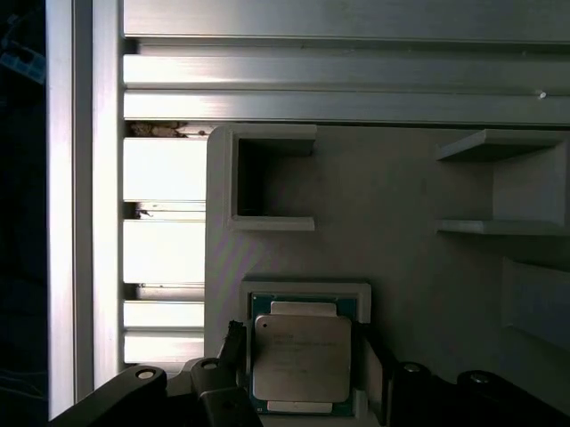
Question: At what distance from the camera does the spot at pixel (427, 157) appear?
(A) 16 cm (B) 11 cm
Answer: A

Question: Can you tell how far the spot at pixel (203, 363) is from the camera?
(A) 1 cm (B) 11 cm (C) 5 cm (D) 2 cm
Answer: B

Question: Give the depth of the spot at pixel (418, 130) relative to the camera.
(A) 4 cm (B) 8 cm (C) 2 cm (D) 16 cm
Answer: D

